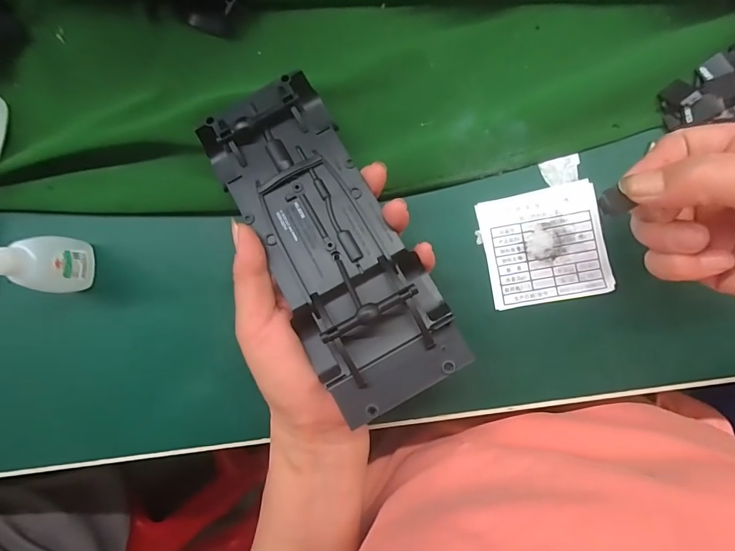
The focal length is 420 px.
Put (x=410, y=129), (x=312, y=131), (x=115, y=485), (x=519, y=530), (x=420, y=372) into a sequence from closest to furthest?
(x=519, y=530) < (x=420, y=372) < (x=312, y=131) < (x=410, y=129) < (x=115, y=485)

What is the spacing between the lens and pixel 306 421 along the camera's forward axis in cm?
22.7

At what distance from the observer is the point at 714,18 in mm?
250

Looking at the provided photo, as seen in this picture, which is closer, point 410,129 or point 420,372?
point 420,372

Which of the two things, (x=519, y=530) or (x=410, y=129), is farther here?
(x=410, y=129)

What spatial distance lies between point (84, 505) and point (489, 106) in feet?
2.117

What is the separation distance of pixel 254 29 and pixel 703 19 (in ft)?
0.910

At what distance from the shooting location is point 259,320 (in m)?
0.218

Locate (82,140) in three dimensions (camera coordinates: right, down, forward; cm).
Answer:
(-18.1, -8.6, 26.7)

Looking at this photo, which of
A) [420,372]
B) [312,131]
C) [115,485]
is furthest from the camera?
[115,485]

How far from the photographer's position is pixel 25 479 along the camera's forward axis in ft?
1.577

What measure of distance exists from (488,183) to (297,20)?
0.544 ft

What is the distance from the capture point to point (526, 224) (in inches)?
10.35

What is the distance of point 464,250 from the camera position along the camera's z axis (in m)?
0.265

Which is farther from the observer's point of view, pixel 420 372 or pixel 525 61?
pixel 525 61

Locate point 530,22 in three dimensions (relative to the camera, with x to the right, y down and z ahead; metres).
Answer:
(0.101, -0.156, 0.261)

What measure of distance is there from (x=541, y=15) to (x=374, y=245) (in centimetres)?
18.2

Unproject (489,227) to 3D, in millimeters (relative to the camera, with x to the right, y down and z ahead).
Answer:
(77, -30, 264)

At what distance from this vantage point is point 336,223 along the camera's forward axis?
8.97 inches

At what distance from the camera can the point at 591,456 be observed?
210 mm

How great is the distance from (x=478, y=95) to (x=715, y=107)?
13.2 cm

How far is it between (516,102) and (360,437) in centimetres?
22.5

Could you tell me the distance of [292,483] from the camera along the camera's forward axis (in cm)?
23.8
